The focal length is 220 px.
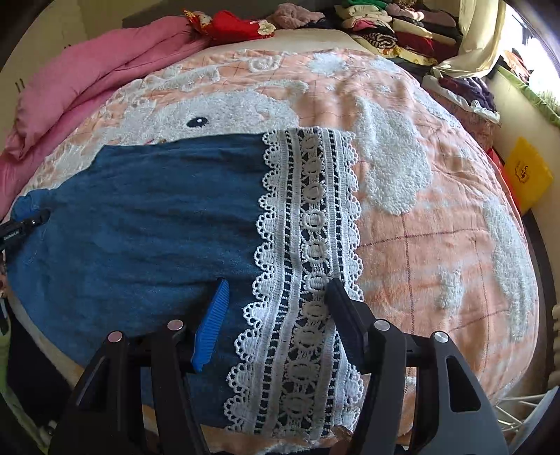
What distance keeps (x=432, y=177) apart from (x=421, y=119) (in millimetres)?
112

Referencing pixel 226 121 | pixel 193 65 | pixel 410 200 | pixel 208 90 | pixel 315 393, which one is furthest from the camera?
pixel 193 65

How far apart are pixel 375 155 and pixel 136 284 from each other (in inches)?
8.52

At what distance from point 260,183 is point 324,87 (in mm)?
231

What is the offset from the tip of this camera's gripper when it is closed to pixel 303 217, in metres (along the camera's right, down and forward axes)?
(0.014, -0.044, 0.001)

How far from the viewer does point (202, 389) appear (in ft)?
0.285

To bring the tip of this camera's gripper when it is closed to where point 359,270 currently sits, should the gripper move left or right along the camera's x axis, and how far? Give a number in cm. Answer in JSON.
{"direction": "right", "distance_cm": 4.7}

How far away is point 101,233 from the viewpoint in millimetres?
140

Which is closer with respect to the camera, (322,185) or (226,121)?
(322,185)

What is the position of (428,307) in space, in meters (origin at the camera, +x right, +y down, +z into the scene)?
(0.096, 0.050, 0.106)

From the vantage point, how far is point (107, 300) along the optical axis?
0.114 metres

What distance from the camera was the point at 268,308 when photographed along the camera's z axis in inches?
4.29

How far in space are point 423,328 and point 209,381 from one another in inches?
5.08

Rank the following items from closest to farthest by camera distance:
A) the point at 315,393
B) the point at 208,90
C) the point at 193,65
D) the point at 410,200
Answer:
the point at 315,393, the point at 410,200, the point at 208,90, the point at 193,65

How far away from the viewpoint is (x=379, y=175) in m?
0.159

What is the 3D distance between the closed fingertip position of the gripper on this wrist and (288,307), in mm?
21

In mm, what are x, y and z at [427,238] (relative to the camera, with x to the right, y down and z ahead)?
(109, 6, 130)

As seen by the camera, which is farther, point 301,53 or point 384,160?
point 301,53

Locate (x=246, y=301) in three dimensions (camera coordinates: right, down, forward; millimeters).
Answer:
(-17, 38, 111)

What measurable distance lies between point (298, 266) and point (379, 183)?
0.320ft

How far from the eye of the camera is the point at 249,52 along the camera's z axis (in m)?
0.431

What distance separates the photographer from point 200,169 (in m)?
0.158

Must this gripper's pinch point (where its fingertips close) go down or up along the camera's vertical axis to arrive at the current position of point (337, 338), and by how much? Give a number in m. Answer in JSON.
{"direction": "down", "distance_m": 0.019}

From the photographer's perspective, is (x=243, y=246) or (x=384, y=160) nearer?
(x=243, y=246)

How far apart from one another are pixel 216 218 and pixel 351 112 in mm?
185

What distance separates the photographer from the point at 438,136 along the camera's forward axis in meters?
0.188

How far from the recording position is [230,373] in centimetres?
9.1
